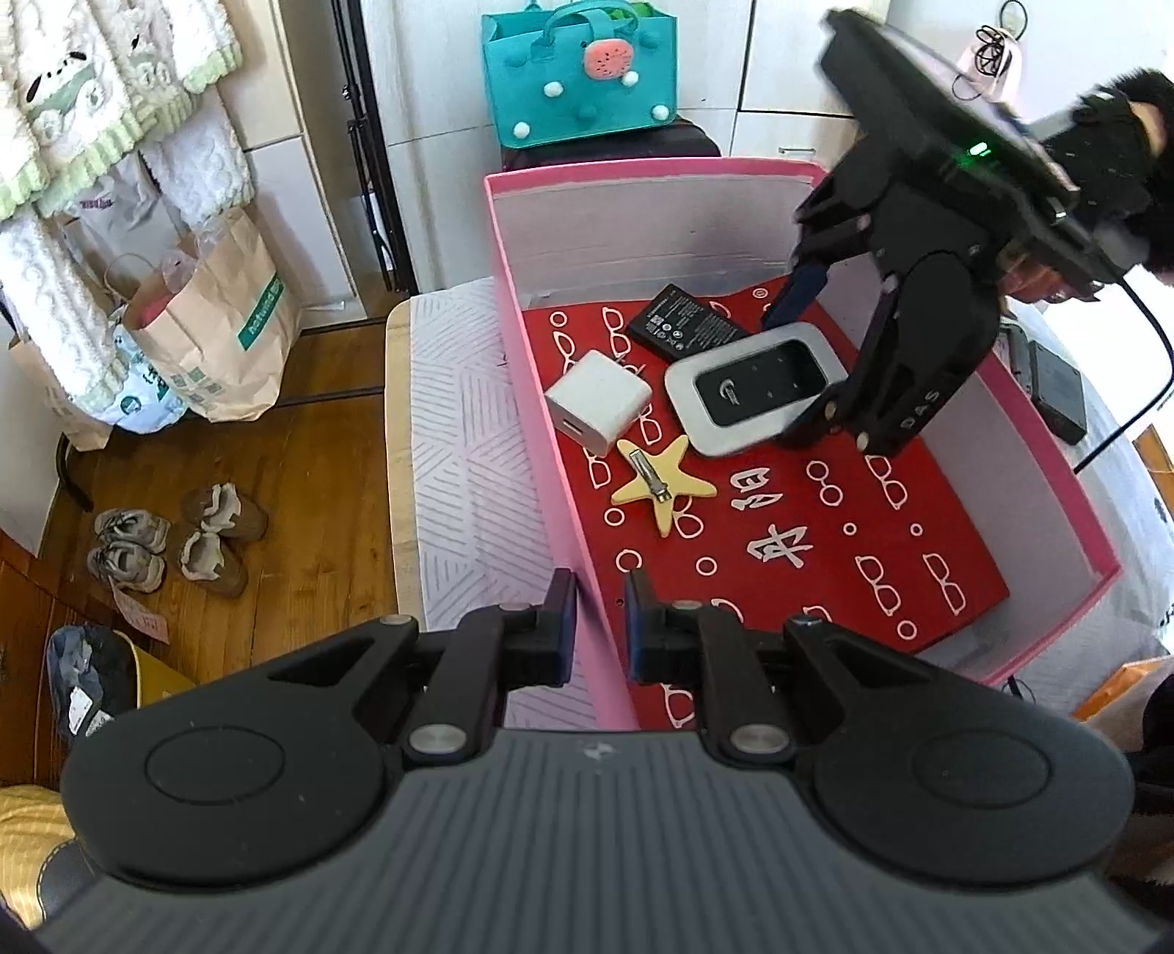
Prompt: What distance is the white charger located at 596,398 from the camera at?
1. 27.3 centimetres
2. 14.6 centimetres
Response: 1.

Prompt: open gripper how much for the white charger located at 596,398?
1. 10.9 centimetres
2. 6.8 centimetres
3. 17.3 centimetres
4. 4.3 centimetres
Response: 4.

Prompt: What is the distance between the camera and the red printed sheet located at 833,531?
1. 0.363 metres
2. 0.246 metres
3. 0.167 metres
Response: 2.

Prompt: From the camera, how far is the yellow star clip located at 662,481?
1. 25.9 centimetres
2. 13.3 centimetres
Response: 1.

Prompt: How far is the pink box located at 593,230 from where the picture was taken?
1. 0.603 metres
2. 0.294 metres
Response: 2.

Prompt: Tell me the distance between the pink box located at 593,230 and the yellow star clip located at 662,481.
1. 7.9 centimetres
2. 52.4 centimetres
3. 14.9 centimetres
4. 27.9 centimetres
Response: 3.

